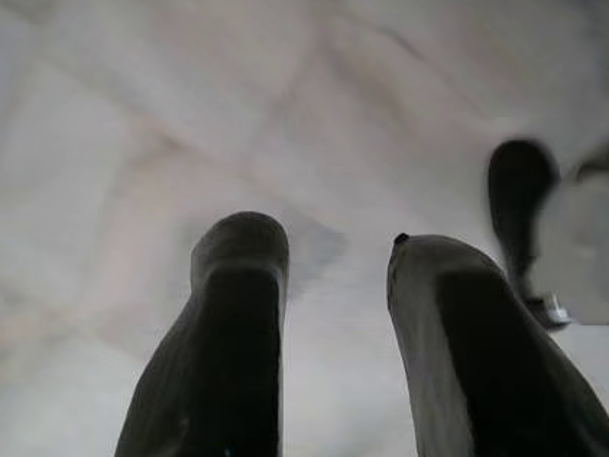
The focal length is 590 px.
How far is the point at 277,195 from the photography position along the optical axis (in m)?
0.646

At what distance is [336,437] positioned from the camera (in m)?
0.695

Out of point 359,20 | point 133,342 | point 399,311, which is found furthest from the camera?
point 133,342

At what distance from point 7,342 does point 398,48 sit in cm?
60.1

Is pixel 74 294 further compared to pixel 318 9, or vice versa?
pixel 74 294

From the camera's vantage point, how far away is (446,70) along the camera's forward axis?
600 millimetres

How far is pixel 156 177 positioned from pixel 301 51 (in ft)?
0.699

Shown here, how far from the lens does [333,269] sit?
0.667m

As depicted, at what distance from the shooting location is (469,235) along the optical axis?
627mm

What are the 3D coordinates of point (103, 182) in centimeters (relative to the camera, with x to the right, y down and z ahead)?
(-23.3, -5.3, 67.2)

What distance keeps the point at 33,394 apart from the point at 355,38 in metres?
0.593

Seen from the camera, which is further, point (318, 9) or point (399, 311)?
point (318, 9)

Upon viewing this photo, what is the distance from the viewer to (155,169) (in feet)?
2.150

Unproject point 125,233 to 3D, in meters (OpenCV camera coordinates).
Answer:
(-0.208, 0.005, 0.678)

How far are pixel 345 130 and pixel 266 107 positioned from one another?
0.088 metres

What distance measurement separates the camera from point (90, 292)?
703mm

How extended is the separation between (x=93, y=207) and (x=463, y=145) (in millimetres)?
423

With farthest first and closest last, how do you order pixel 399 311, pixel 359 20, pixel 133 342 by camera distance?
pixel 133 342, pixel 359 20, pixel 399 311

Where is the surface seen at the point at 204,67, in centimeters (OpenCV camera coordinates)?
(-10.8, -17.5, 62.6)

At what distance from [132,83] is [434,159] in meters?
0.341

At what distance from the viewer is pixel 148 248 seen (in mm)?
675

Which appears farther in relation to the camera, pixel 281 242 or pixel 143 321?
pixel 143 321

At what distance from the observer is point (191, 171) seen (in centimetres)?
65.0
